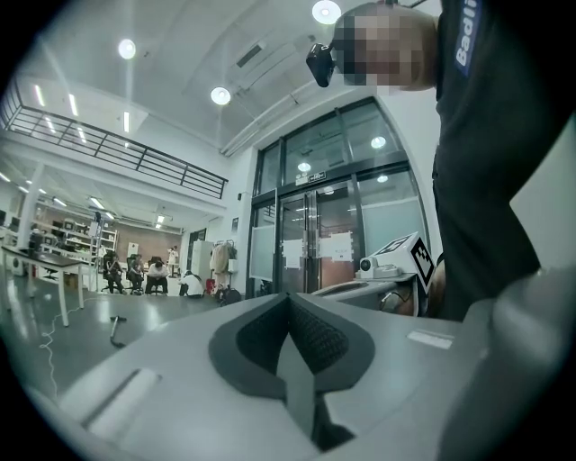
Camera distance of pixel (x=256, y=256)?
3.49 metres
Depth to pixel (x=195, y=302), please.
2.76 metres
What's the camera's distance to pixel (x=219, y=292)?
3.14 metres
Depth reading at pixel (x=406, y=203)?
1.73 metres
